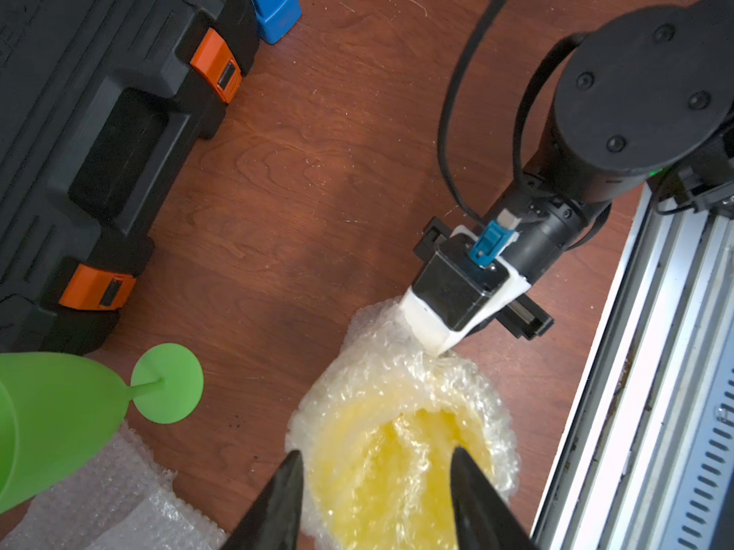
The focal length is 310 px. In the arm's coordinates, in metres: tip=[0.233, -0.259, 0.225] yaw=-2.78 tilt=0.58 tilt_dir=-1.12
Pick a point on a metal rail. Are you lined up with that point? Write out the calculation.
Metal rail: pixel (690, 382)
Where the gripper would land: (393, 359)
Offset right in the picture ≈ 0.282 m
Offset up in the picture ≈ -0.018 m
Picture right, in the arm's axes = (cos(yaw), sin(yaw)) = (cos(-2.78), sin(-2.78)) = (-0.935, -0.354)
Picture up, in the arm's axes = (-sin(yaw), cos(yaw)) = (0.354, -0.935)
Move = offset right · picture right + offset up · picture up = 0.282 · (-0.935, -0.354) + (-0.018) · (0.354, -0.935) = (-0.270, -0.083) m
Target = tip + move = (0.233, -0.259) + (-0.270, -0.083) = (-0.037, -0.342) m
Length of the move = √((-0.270)² + (-0.083)²) = 0.282 m
Lined up (within 0.02 m)? 0.282 ≥ 0.02, so no
